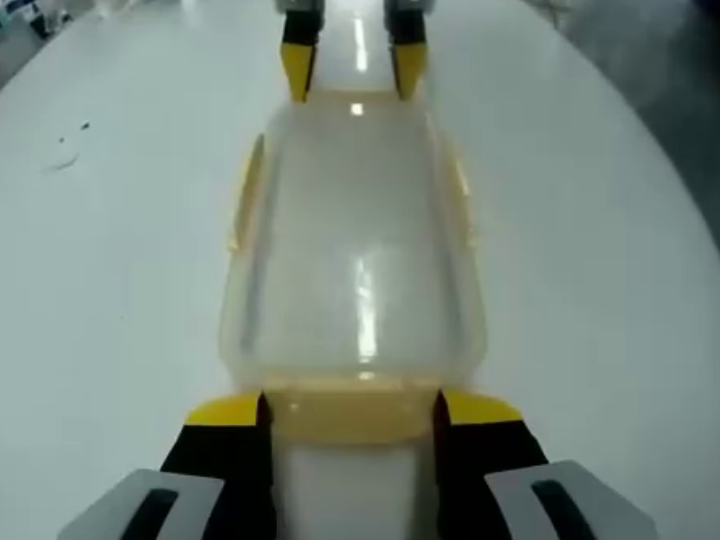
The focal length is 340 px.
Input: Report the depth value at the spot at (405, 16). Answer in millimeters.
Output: Looks like 169 millimeters.
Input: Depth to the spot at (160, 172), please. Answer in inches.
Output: I'd say 8.2 inches.
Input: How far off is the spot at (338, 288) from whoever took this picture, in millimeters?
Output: That's 147 millimeters.
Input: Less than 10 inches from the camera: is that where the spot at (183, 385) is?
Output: Yes
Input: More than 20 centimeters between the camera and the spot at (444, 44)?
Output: Yes
